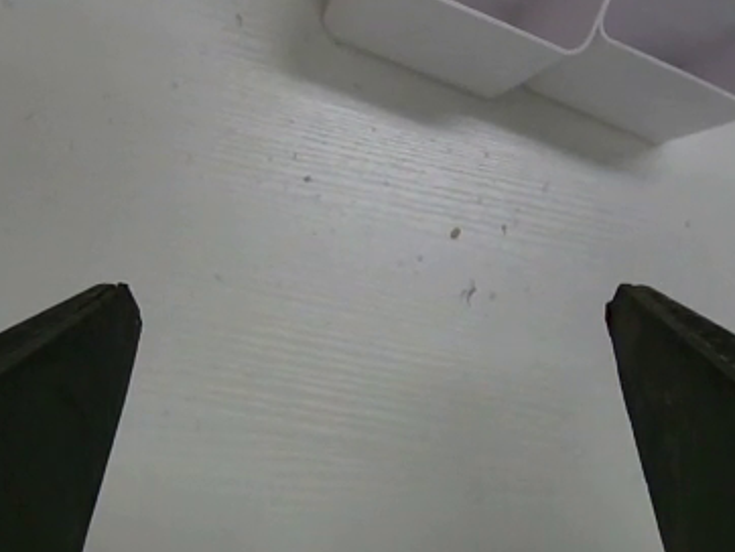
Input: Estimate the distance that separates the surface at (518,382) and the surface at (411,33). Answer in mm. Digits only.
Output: 160
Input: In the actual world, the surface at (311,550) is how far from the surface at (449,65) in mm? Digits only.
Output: 209
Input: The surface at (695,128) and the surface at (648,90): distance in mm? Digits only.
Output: 42
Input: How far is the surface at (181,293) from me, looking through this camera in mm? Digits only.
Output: 317
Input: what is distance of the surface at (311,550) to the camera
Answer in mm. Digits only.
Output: 326
